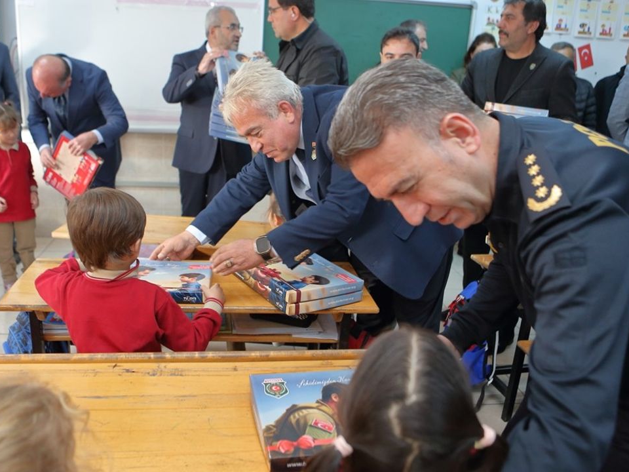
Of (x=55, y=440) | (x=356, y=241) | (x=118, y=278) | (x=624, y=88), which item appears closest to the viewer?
(x=55, y=440)

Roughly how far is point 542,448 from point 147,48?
5005 millimetres

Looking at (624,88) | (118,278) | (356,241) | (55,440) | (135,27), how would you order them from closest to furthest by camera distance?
(55,440) → (118,278) → (356,241) → (624,88) → (135,27)

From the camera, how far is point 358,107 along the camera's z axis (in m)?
0.99

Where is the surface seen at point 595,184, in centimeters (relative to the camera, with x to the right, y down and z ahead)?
(44, -8, 92)

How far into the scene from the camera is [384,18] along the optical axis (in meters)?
5.35

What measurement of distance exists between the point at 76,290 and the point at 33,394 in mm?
944

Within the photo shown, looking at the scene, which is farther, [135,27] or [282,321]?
[135,27]

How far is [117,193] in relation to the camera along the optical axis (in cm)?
174

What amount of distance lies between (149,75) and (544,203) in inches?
189

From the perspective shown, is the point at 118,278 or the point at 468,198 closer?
the point at 468,198

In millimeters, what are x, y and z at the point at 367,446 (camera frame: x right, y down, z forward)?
(77, 309, 835)

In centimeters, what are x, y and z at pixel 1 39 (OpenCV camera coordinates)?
(-273, -172, 474)

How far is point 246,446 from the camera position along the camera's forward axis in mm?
1177

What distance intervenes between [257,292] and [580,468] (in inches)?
56.0

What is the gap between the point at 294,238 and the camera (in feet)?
6.64

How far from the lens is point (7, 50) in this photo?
14.5 ft

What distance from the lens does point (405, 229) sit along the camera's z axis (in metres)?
2.11

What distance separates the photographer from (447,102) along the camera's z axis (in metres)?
0.98

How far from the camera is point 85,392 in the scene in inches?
51.6

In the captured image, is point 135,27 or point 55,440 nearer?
point 55,440

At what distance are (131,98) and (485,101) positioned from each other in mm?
3156

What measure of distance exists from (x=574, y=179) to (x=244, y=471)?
31.5 inches
